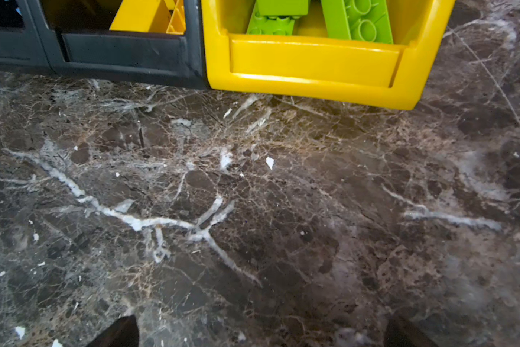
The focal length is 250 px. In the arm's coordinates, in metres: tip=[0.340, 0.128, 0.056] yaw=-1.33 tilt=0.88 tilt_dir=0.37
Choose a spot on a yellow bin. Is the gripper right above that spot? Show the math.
Yellow bin: at (314, 60)
Going straight down, the gripper lands at: (269, 321)
Error right in the picture ~ 0.033 m
Error up in the picture ~ 0.122 m
Picture right, in the arm's axes = (cos(yaw), sin(yaw)) = (cos(-1.33), sin(-1.33)) = (0.238, -0.971)
Picture up, in the arm's axes = (-sin(yaw), cos(yaw)) = (0.971, 0.238)
Move = error right * picture right + error up * picture up = 0.033 * (0.238, -0.971) + 0.122 * (0.971, 0.238) = (0.126, -0.003) m
New position = tip + move = (0.340, 0.128) + (0.126, -0.003) = (0.466, 0.125) m
Distance to move = sqrt(0.126**2 + (-0.003)**2) = 0.126 m
Lined up (within 0.02 m)? 0.126 >= 0.02, so no
